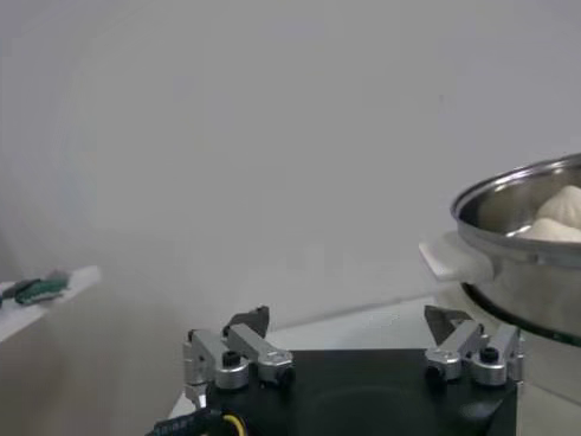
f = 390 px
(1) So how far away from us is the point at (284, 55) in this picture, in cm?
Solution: Depth: 60 centimeters.
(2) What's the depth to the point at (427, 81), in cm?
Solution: Somewhere near 59 centimeters.
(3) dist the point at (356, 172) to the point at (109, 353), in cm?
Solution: Around 57 centimeters, point to point.
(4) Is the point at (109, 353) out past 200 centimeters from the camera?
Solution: no
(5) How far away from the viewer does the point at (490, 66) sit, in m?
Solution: The point at (490, 66) sits about 0.57 meters away.
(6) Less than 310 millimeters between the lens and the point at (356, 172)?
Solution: no
